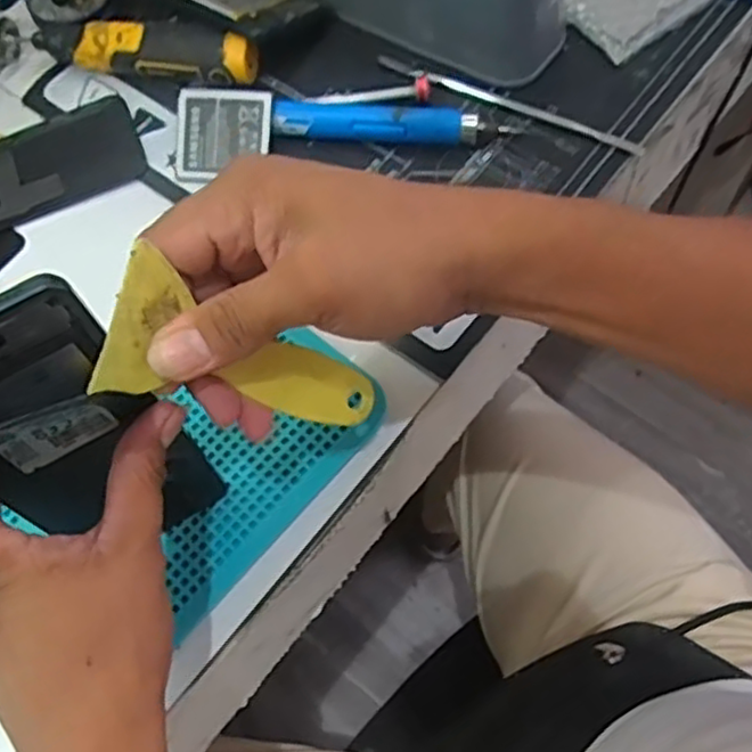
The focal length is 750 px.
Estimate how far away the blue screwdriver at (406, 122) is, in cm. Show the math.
Opposite edges: (271, 119), (511, 132)
Real span across the view ≈ 13.9 cm
Apparent span = √((511 − 271)² + (132 − 119)²) = 240 px
Distance from the camera = focal length × real span ÷ apparent span = 750 × 13.9 ÷ 240 = 43.4 cm
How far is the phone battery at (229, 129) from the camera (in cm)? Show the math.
Opposite edges: (176, 135), (270, 135)
Real span across the view ≈ 5.5 cm
Apparent span = 270 − 176 = 94 px
Distance from the camera = focal length × real span ÷ apparent span = 750 × 5.5 ÷ 94 = 43.9 cm
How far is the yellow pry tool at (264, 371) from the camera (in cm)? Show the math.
Opposite edges: (111, 318), (375, 402)
Real span across the view ≈ 11.0 cm
Apparent span = √((375 − 111)² + (402 − 318)²) = 277 px
Distance from the camera = focal length × real span ÷ apparent span = 750 × 11.0 ÷ 277 = 29.8 cm
